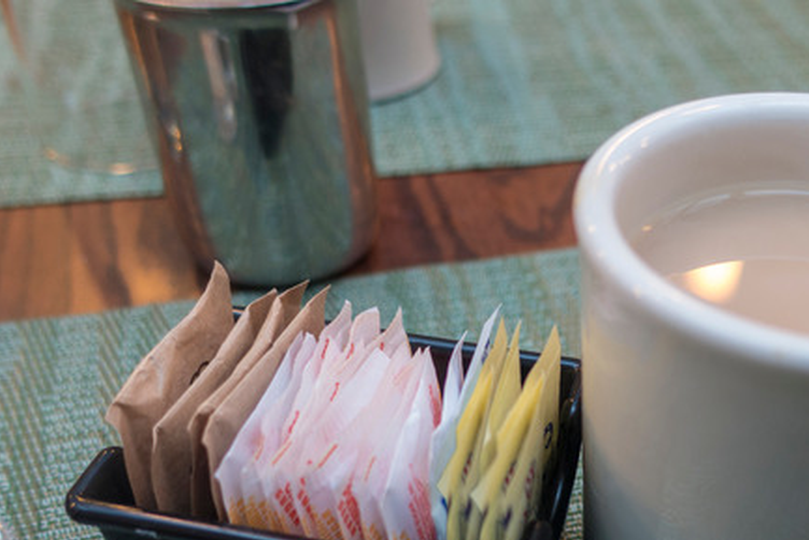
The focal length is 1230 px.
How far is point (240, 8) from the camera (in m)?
0.302
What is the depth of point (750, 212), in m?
0.248
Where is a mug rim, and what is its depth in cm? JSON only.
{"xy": [806, 346], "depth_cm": 18.1}
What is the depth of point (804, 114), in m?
0.240
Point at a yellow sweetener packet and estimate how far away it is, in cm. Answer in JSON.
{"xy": [516, 462], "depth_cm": 22.5}
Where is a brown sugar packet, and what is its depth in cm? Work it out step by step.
Pixel: (169, 380)
Endpoints: (133, 497), (225, 271)
Span in pixels = sqrt((225 - 133)^2 + (497 - 271)^2) = 244 px
Real span ≈ 4.7 cm
Distance from the camera = focal length * real span / span in pixels = 1230 * 4.7 / 244 = 23.7 cm
